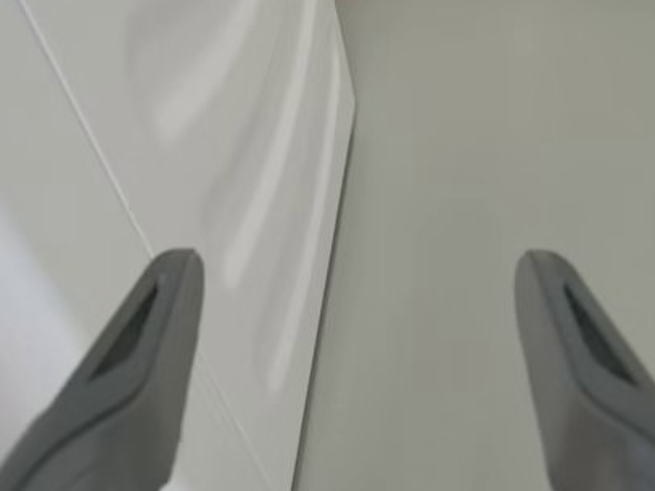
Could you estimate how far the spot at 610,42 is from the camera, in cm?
73.2
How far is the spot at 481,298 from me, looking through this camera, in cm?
57.3
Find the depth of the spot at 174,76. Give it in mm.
333
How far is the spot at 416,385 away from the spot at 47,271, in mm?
338
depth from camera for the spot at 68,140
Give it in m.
0.253
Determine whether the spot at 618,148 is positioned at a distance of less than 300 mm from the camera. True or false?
False.
